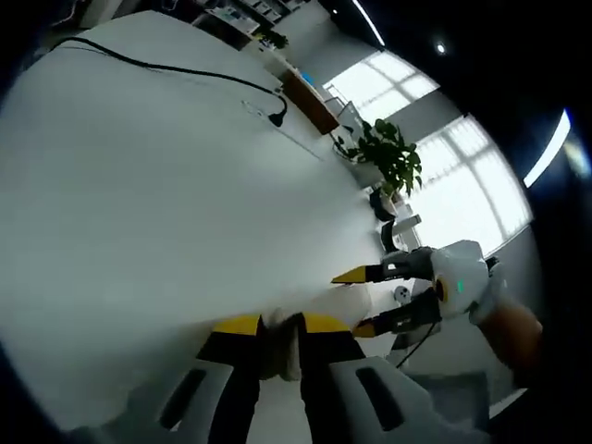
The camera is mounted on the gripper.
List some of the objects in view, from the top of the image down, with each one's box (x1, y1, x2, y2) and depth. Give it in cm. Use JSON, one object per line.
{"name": "black power cable", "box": [52, 37, 288, 127], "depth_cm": 41.5}
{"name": "green potted plant", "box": [336, 119, 422, 220], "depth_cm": 81.8}

